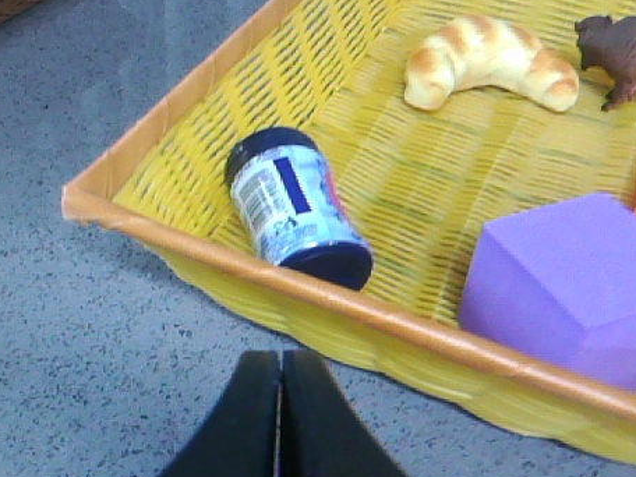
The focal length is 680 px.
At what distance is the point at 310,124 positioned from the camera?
0.359 meters

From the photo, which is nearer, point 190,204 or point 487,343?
point 487,343

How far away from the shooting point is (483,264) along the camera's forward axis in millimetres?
256

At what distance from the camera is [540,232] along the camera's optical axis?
24.8cm

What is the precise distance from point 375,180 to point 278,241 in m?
0.105

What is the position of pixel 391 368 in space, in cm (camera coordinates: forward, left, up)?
(24.4, -2.6, -4.6)

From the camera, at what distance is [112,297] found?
0.291 m

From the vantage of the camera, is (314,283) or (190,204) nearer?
(314,283)

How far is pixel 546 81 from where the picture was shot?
381 mm

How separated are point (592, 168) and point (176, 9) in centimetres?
28.7

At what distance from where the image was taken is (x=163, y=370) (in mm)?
268

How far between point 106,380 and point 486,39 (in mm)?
263

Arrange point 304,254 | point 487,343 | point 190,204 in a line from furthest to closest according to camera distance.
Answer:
point 190,204 > point 304,254 > point 487,343

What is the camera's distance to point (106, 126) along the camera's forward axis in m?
0.373

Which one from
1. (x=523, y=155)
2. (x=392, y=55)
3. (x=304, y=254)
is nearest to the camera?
(x=304, y=254)

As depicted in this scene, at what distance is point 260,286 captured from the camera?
0.217m

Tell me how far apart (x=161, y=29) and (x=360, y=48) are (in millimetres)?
139

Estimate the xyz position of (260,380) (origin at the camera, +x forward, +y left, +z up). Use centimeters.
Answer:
(10.0, 0.9, -2.1)

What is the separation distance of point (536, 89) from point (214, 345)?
23.1 cm

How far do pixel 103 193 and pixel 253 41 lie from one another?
106 millimetres

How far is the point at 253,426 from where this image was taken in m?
0.087

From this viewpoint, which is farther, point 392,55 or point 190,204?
point 392,55

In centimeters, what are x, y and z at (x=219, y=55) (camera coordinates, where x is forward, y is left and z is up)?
(28.1, 4.1, 7.6)
